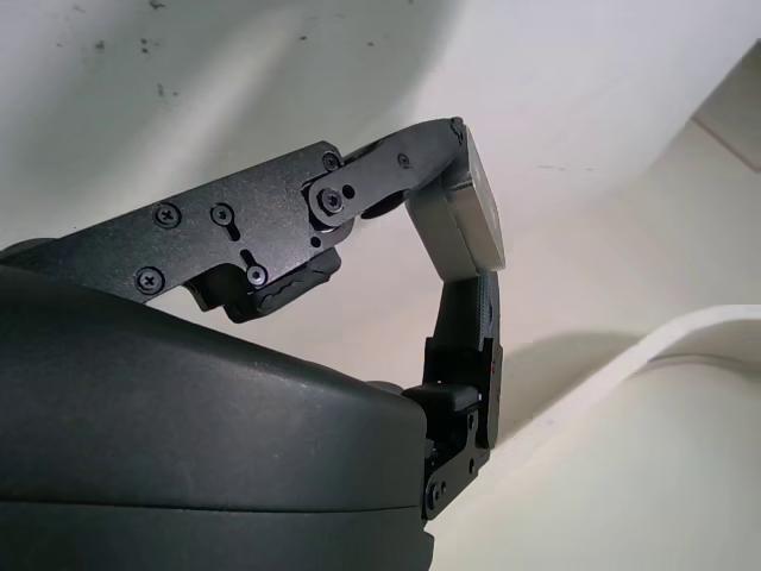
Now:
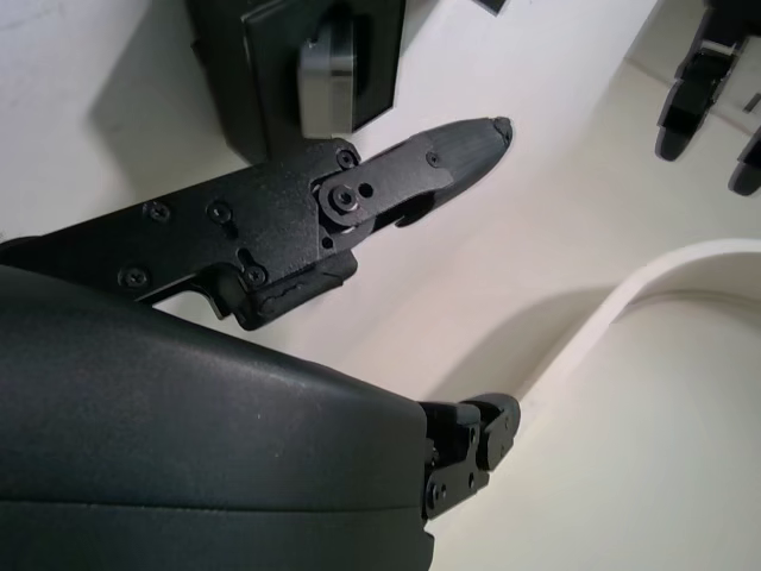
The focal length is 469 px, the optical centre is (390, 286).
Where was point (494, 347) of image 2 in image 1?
[511, 367]
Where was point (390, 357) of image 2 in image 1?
[404, 348]
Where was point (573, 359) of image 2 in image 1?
[598, 388]
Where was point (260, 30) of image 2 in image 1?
out of view
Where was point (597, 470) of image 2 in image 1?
[597, 517]
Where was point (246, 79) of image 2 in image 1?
out of view
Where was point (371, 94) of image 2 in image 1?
out of view
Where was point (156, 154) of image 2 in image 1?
out of view
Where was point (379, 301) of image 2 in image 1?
[416, 265]
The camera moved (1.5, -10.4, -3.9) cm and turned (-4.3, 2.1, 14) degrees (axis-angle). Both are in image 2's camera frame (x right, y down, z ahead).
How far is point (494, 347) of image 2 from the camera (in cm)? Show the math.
Same point in image 1: (511, 367)
Lens distortion: small
With the camera's turn undone = (511, 367) rotated by (4.3, -2.1, -14) degrees = (504, 302)
Shift in y = 302 - 347 = -45 px
Pixels from centre = 302 - 286 = 16 px
Depth = (focal length * move down - pixels from centre * move ahead) / shift = (469 * (-10.4) - 16 * (-3.9)) / (-45) = (-4877.6 - (-62.4)) / (-45) = -4815.2 / (-45) = 107.0 cm
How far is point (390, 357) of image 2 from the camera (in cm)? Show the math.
Same point in image 1: (404, 348)
Lens distortion: small
With the camera's turn undone = (404, 348) rotated by (4.3, -2.1, -14) degrees = (397, 310)
Shift in y = 310 - 357 = -47 px
Pixels from centre = 310 - 286 = 24 px
Depth = (focal length * move down - pixels from centre * move ahead) / shift = (469 * (-10.4) - 24 * (-3.9)) / (-47) = (-4877.6 - (-93.6)) / (-47) = -4784 / (-47) = 101.8 cm
